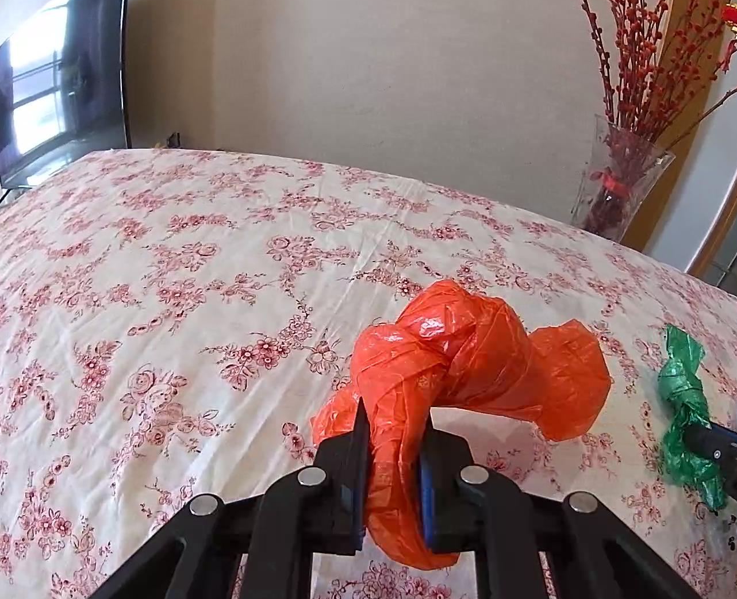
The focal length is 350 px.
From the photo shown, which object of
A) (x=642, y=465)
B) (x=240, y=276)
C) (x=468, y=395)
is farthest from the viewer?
(x=240, y=276)

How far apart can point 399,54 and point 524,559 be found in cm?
83.4

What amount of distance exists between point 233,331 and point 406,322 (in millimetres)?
127

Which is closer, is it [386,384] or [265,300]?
[386,384]

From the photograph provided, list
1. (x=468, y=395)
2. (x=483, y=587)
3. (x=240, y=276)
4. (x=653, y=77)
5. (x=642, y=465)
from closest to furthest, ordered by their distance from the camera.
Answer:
(x=483, y=587)
(x=468, y=395)
(x=642, y=465)
(x=240, y=276)
(x=653, y=77)

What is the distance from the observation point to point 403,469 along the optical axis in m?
0.081

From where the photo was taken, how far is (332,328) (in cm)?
21.2

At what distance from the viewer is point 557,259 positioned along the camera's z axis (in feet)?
1.020

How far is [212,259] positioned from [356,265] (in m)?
0.111

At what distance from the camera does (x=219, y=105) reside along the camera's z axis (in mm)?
794

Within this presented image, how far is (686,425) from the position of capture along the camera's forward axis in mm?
155

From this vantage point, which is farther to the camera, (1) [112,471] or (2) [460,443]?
(1) [112,471]

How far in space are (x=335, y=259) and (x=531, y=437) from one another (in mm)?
182

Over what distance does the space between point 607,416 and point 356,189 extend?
0.314 meters

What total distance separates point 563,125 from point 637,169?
34.1cm

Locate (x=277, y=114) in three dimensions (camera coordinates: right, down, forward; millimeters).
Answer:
(-234, -468, 789)

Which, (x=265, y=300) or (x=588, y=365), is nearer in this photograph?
(x=588, y=365)

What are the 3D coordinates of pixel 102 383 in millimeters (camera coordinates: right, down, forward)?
(-156, 45, 159)

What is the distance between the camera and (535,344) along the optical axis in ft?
0.402

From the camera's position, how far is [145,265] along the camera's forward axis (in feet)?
0.786

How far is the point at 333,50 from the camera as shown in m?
0.661

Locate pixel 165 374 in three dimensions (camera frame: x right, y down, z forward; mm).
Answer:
(-114, 40, 172)

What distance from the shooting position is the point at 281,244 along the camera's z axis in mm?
275
